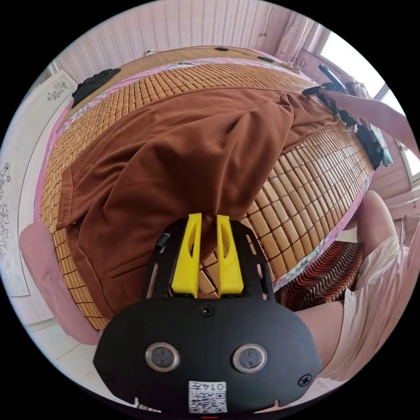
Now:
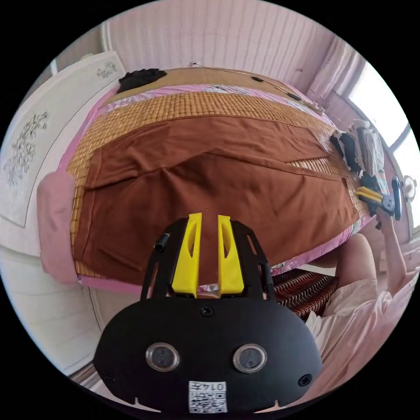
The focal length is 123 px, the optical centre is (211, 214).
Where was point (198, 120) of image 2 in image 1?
[169, 101]
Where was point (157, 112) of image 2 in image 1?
[116, 107]
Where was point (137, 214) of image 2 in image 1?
[126, 255]
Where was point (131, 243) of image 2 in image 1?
[136, 294]
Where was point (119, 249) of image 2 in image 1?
[124, 303]
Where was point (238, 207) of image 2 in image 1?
[262, 201]
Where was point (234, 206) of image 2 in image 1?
[257, 202]
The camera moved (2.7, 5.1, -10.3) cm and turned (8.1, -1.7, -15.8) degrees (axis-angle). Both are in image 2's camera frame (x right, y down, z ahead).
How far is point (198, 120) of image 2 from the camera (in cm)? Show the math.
Same point in image 1: (169, 101)
Lens distortion: too large to triangulate
Depth ≈ 42.2 cm
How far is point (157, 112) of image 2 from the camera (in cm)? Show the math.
Same point in image 1: (116, 107)
Lens distortion: too large to triangulate
Depth ≈ 44.3 cm
